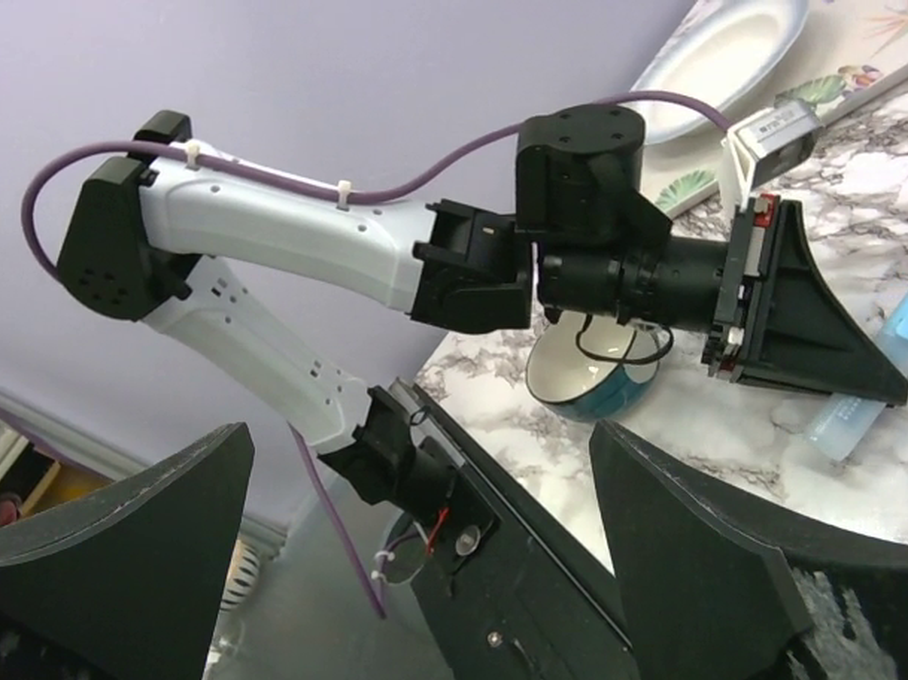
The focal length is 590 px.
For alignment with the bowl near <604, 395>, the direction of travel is right.
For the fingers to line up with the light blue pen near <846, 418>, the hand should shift 0.233 meters right.
